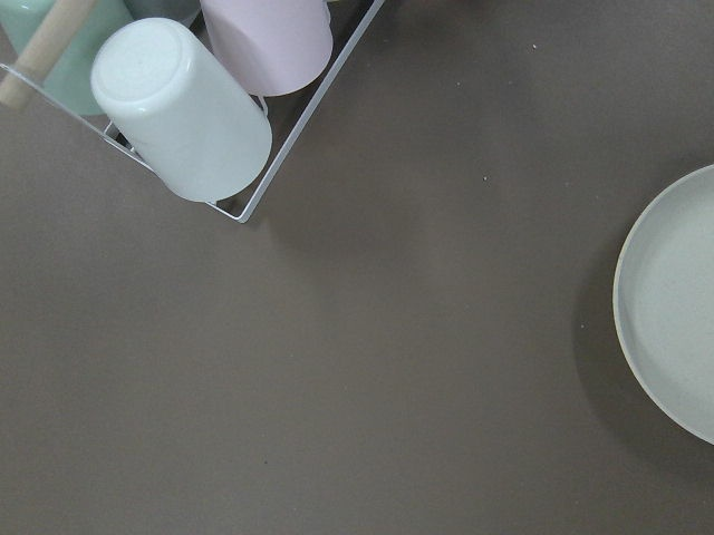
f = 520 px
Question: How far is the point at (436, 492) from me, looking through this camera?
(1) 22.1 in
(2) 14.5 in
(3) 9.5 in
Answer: (2)

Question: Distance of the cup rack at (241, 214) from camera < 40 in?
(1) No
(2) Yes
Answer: (2)

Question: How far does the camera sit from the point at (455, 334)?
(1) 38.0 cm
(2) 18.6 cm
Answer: (1)

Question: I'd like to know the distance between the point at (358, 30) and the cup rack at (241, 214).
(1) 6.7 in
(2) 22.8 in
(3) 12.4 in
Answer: (1)

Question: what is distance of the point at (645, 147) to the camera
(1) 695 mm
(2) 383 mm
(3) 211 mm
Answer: (2)

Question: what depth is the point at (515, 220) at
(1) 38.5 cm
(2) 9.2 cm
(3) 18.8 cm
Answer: (1)

